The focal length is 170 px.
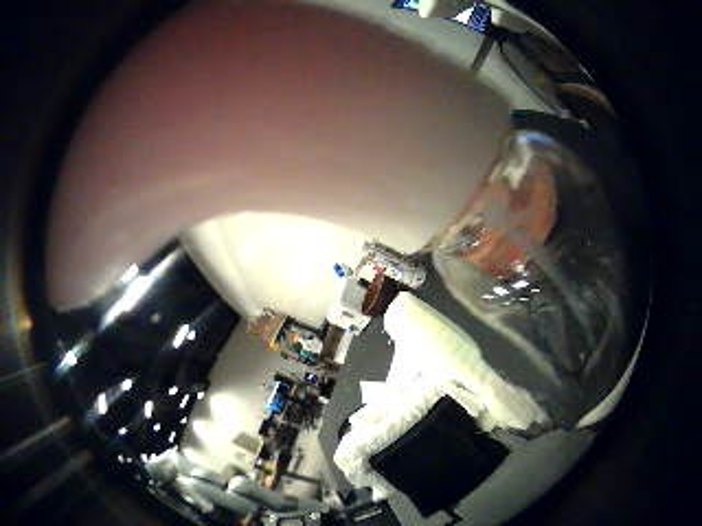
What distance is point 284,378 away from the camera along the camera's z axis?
416.5 cm

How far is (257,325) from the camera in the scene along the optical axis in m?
2.286

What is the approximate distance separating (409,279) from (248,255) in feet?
4.732

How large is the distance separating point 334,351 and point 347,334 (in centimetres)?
25.1

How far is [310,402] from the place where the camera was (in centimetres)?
323.0

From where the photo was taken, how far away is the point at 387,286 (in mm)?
532

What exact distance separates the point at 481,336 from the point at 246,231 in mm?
1407

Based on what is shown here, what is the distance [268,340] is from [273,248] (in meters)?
1.743

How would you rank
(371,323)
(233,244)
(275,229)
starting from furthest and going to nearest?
(233,244) > (275,229) > (371,323)

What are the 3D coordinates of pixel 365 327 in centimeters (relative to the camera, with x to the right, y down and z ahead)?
(8.3, 33.4, 78.7)

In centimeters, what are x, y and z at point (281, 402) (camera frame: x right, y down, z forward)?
(-185.2, 396.4, 351.7)

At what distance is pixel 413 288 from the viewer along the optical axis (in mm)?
485

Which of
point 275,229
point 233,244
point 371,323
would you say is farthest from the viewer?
point 233,244

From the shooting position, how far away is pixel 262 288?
1.865 metres

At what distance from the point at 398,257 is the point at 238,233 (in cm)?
131.2

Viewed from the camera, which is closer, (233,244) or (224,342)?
(233,244)

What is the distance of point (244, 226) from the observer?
111.9cm

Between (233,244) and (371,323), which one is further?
(233,244)

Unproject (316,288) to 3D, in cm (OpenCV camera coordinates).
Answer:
(-26.3, 23.6, 137.4)

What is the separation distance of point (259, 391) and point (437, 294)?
232.03 inches

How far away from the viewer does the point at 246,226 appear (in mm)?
1107

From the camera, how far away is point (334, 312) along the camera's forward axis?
2.504 feet

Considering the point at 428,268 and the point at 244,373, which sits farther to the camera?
the point at 244,373
